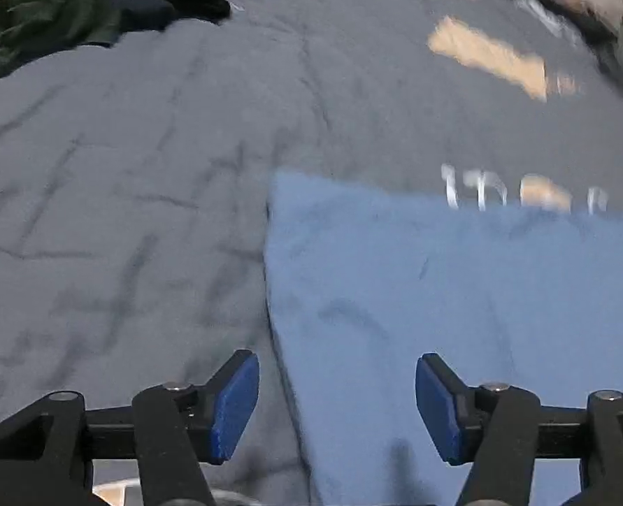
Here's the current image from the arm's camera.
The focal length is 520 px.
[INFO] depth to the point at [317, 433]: 7.7 in
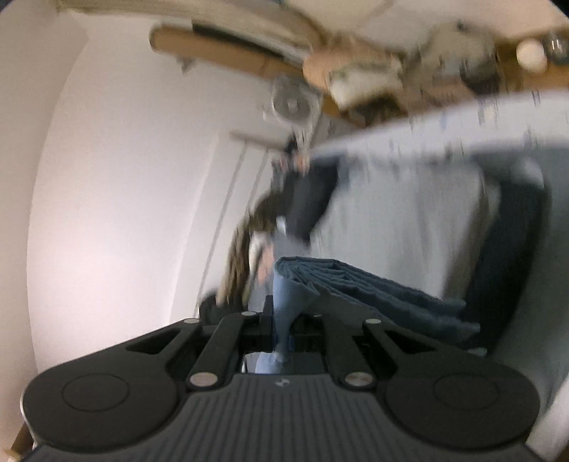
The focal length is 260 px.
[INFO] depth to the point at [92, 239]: 66.5 in
